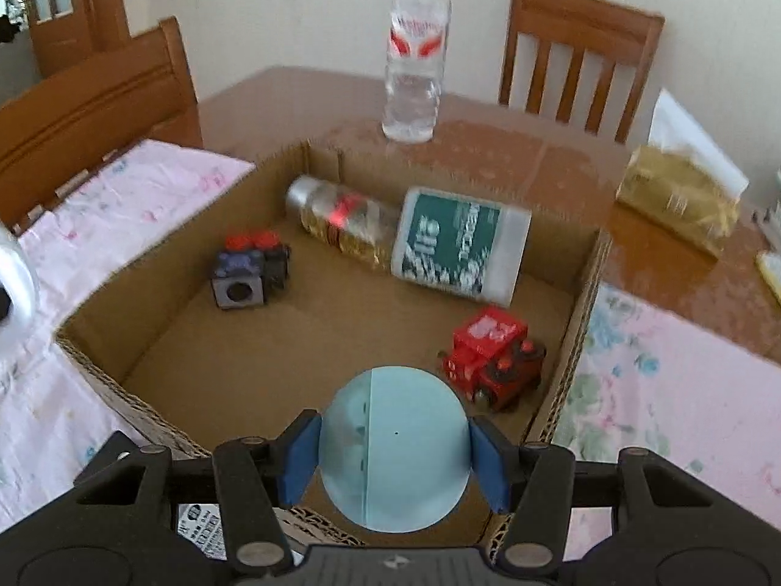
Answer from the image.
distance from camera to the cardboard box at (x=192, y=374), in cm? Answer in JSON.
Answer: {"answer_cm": 26.6}
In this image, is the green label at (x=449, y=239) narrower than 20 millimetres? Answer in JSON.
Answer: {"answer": false}
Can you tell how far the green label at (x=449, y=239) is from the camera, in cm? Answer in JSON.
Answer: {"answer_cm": 28.5}
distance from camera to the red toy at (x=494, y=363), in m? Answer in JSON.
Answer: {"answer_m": 0.242}
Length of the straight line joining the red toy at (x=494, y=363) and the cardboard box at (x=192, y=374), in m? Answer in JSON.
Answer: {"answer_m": 0.184}
